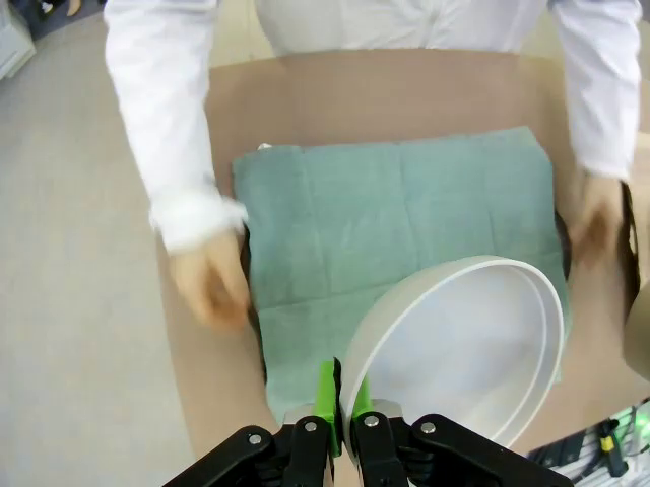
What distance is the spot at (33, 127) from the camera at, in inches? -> It's 45.5 in away.
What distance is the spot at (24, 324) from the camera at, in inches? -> It's 43.0 in away.
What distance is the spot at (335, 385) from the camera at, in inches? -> It's 5.2 in away.
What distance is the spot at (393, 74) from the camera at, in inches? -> It's 18.5 in away.
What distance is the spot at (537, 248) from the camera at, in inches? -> It's 18.7 in away.
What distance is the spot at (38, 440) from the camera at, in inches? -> It's 42.3 in away.
